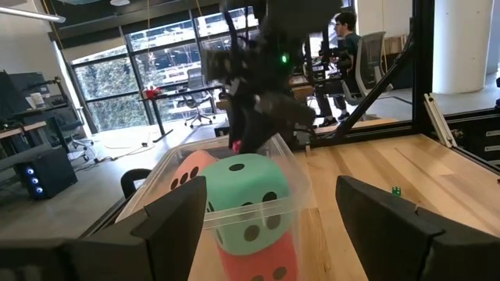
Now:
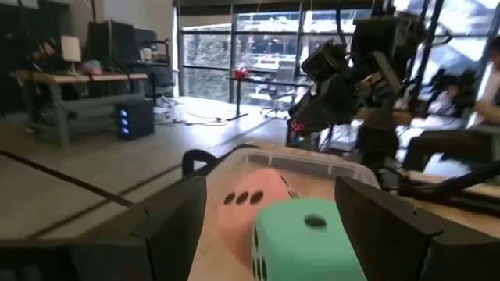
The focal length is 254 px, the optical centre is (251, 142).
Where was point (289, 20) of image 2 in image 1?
[184, 29]
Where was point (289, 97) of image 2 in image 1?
[208, 102]
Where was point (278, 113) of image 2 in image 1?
[202, 120]
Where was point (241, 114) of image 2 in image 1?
[166, 132]
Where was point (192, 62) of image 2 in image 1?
[95, 95]
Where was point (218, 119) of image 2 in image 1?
[144, 144]
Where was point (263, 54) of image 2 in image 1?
[169, 67]
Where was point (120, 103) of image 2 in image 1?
[23, 161]
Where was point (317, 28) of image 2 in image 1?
[213, 30]
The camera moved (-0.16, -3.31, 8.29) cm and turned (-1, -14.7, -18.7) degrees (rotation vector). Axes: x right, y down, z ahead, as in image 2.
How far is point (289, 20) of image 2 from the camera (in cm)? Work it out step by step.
Same point in image 1: (184, 29)
Lens distortion: small
With the camera's turn undone = (184, 29) rotated by (1, 14.7, 18.7) degrees = (289, 21)
Parallax in y = 21 − 20 = 1 px, too small to triangulate
Depth ≈ 415.9 cm
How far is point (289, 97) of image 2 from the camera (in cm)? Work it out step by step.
Same point in image 1: (208, 102)
Lens distortion: small
With the camera's turn undone = (208, 102) rotated by (1, 14.7, 18.7) degrees = (288, 97)
Parallax in x = 288 − 289 = -1 px, too small to triangulate
Depth ≈ 441.6 cm
